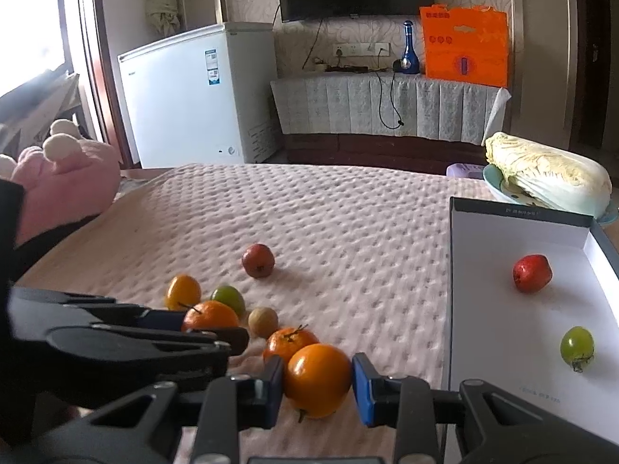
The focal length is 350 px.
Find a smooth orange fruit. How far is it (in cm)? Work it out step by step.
Location: (319, 373)
Endpoints: (301, 412), (334, 346)
Apparent size = sqrt((334 - 301)**2 + (412 - 346)**2) = 74 px
Actual size ~ 3.0 cm
Depth = focal length * actual size / apparent size = 350 * 3.0 / 74 = 14.2 cm
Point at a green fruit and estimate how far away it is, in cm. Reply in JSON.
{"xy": [576, 349], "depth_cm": 19.2}
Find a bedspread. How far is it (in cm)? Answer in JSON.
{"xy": [358, 240], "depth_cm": 37.1}
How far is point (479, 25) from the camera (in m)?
1.144
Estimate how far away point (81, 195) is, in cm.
43.1
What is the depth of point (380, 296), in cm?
29.5
